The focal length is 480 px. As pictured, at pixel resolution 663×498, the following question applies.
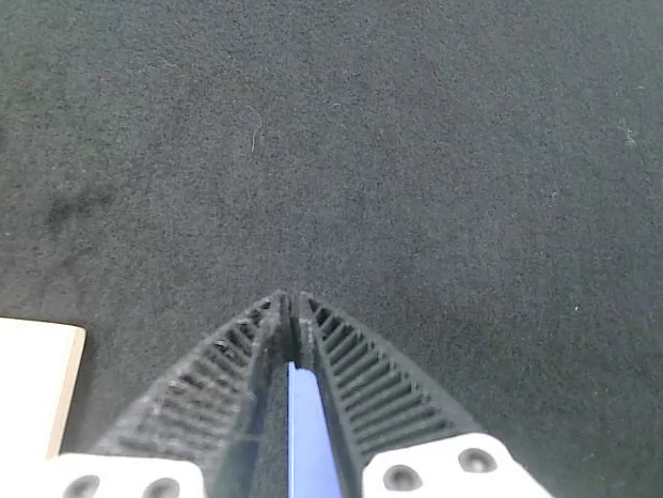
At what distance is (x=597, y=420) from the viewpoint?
0.574ft

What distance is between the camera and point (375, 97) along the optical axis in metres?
0.208

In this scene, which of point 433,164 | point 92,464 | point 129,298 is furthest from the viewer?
point 433,164

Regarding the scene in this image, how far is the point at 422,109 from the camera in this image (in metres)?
0.209

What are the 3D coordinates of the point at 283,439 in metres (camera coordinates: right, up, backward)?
(-0.016, -0.063, -0.161)

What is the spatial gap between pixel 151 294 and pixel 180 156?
0.184ft

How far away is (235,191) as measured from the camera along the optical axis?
7.44 inches

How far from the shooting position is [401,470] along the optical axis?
0.259ft

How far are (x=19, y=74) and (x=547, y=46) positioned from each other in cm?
23.0

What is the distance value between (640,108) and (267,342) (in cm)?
20.5

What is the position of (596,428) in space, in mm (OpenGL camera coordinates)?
(94, -63, -174)

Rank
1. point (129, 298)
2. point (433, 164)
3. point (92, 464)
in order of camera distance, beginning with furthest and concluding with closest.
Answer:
point (433, 164), point (129, 298), point (92, 464)

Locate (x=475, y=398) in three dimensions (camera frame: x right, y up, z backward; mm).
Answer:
(51, -53, -173)

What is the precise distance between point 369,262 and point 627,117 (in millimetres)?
137

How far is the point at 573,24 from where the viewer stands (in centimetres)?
23.1

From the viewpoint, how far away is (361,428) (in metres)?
0.090

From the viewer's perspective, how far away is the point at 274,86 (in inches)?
8.10

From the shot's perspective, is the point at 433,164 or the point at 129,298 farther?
the point at 433,164

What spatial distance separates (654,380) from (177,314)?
6.95 inches

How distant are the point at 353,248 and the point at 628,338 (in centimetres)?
10.9

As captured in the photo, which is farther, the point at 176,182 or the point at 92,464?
the point at 176,182

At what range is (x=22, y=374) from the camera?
0.159 m

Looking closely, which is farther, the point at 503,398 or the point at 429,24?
the point at 429,24
